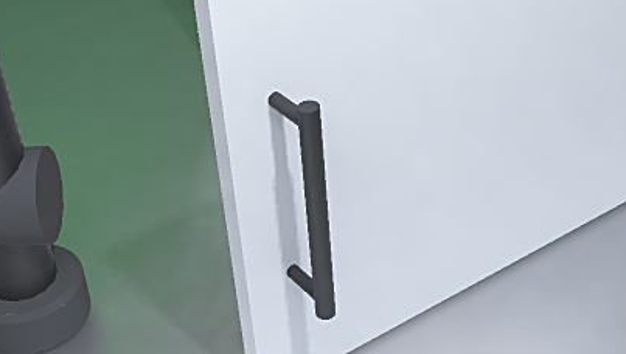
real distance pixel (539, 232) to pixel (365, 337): 14.0cm
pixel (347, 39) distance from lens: 57.3cm
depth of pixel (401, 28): 59.2cm
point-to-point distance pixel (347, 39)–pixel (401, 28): 3.5cm
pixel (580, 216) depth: 76.9cm
